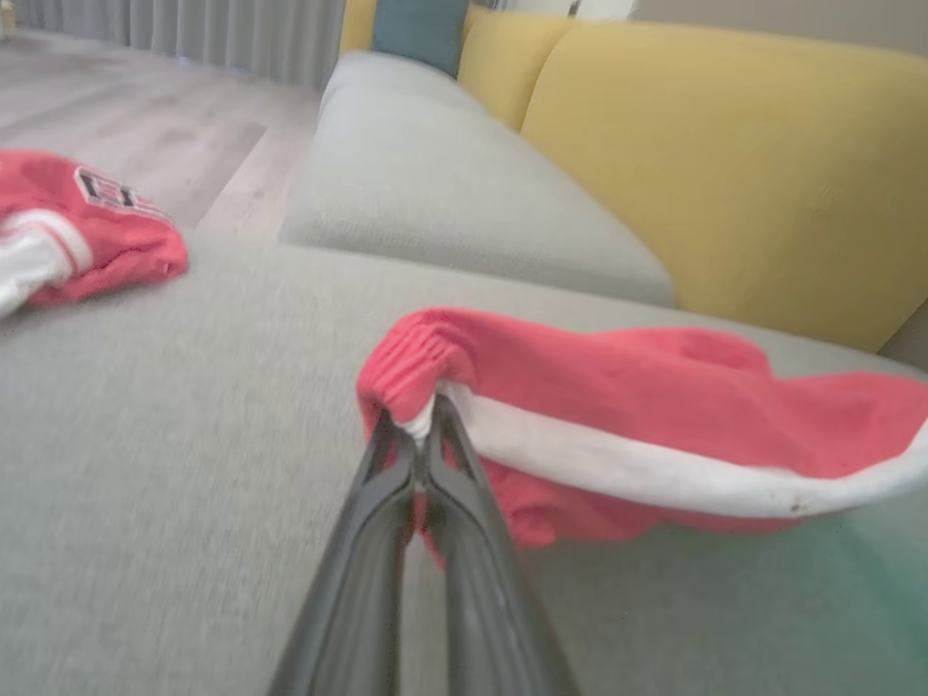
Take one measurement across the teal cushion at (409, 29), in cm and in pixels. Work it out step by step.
True size ~ 43.5 cm
Edge pixels: (374, 24), (460, 38)
Size in the image = sqrt((460 - 374)**2 + (38 - 24)**2) = 87 px
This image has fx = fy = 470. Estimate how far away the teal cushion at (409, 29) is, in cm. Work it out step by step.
Distance from the camera = focal length * true size / size in the image = 470 * 43.5 / 87 = 235.0 cm
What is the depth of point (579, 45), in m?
1.190
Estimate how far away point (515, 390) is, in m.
0.114
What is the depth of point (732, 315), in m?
0.656
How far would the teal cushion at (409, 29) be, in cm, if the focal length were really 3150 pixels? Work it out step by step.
Distance from the camera = focal length * true size / size in the image = 3150 * 43.5 / 87 = 1575.0 cm
